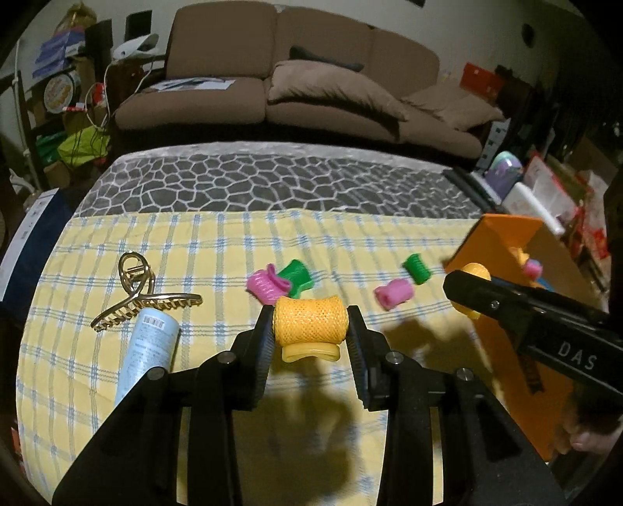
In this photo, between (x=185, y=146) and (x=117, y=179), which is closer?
(x=117, y=179)

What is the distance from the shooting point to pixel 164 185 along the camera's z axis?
28.4cm

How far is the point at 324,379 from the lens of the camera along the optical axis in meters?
0.163

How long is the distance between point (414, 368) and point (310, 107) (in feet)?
2.855

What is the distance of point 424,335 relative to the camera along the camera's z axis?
0.673 feet

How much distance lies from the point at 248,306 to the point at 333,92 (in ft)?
2.624

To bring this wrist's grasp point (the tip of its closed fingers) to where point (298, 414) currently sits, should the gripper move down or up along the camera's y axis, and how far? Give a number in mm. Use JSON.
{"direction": "down", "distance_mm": 80}

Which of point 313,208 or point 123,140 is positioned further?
point 123,140

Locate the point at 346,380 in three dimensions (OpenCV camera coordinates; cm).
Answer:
(2.8, 9.8, 16.4)

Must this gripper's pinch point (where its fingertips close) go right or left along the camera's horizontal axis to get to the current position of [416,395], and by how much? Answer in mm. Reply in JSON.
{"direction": "right", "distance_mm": 32}

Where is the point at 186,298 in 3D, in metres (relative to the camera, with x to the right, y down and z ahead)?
(-0.099, 0.038, 0.174)

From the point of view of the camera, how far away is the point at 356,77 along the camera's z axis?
750 millimetres

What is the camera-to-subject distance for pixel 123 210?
9.38 inches

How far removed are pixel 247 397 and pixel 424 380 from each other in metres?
0.057

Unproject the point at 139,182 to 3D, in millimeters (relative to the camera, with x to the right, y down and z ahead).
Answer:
(-248, -100, 278)

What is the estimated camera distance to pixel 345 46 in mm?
1008

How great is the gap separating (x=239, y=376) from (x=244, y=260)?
16.1 cm

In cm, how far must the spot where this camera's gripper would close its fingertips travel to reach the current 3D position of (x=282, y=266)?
10.2

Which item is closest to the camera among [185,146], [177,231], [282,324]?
[282,324]

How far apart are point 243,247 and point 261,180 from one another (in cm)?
13.2

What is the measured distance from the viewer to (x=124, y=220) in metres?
0.226

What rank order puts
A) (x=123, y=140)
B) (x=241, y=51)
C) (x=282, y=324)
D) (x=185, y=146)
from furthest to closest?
(x=241, y=51)
(x=123, y=140)
(x=185, y=146)
(x=282, y=324)

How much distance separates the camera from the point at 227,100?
681 millimetres

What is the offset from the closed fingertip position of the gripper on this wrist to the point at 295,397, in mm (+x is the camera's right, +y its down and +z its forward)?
(-10, 70, 19)

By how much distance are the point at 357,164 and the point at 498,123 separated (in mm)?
1891

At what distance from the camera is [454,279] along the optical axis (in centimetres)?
12.3

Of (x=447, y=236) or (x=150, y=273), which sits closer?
(x=150, y=273)
